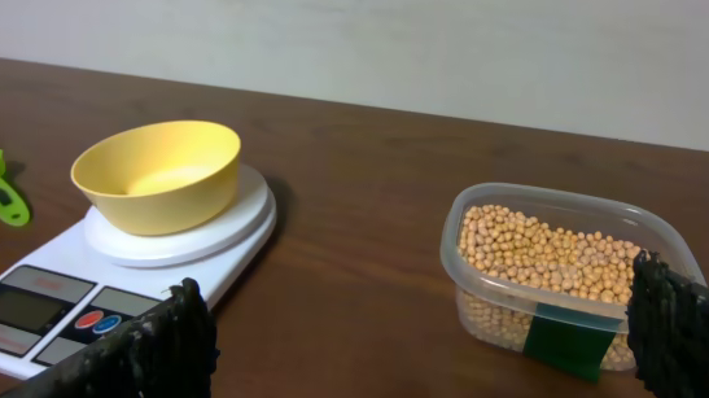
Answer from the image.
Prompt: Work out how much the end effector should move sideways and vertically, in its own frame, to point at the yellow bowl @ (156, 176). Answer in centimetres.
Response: Left by 22.6 centimeters, down by 9.5 centimeters

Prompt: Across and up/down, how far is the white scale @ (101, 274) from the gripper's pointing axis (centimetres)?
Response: Left by 22.0 centimeters, down by 12.5 centimeters

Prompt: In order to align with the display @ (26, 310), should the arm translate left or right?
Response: Left

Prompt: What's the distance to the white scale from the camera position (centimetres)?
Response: 29.9 centimeters

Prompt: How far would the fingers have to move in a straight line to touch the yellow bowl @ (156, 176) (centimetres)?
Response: 35.8 centimeters

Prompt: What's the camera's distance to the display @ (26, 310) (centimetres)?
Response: 27.5 centimeters

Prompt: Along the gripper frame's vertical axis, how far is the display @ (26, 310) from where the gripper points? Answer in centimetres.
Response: Down by 13.2 centimeters

